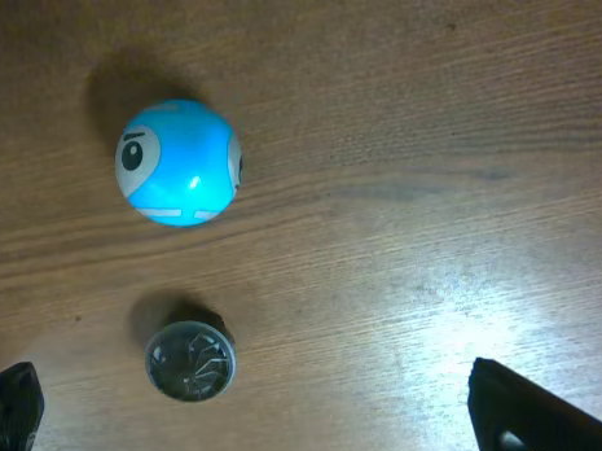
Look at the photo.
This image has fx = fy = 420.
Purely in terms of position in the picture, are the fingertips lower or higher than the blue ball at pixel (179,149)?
In the picture, the fingertips appear lower than the blue ball at pixel (179,149).
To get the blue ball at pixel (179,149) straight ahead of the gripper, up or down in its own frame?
Move up.
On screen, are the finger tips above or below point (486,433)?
The finger tips appear above point (486,433) in the picture.
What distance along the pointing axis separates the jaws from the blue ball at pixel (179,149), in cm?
10.5 centimeters ahead.
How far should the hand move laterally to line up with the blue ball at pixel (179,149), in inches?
I'd say 1.1 inches to the left.
